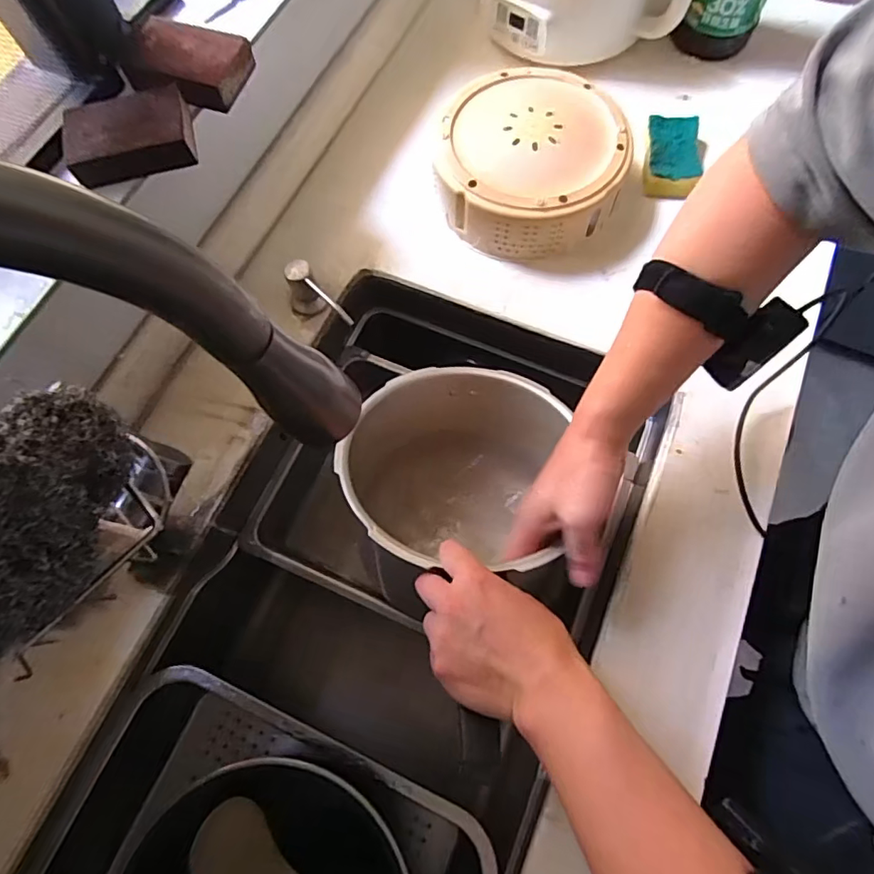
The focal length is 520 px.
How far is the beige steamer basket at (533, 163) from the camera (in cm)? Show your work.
Endpoints: (434, 163), (632, 163)
Actual size ≈ 21.8 cm
Size in the image = 632 - 434 = 198 px
Depth = focal length · actual size / size in the image = 520 · 21.8 / 198 = 57.3 cm
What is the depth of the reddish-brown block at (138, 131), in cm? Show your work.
Endpoints: (63, 153), (193, 121)
Actual size ≈ 11.1 cm
Size in the image = √((193 - 63)² + (153 - 121)²) = 134 px
Depth = focal length · actual size / size in the image = 520 · 11.1 / 134 = 43.1 cm
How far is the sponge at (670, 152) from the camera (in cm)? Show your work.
Endpoints: (674, 117), (674, 199)
Actual size ≈ 9.5 cm
Size in the image = 199 - 117 = 82 px
Depth = focal length · actual size / size in the image = 520 · 9.5 / 82 = 60.2 cm
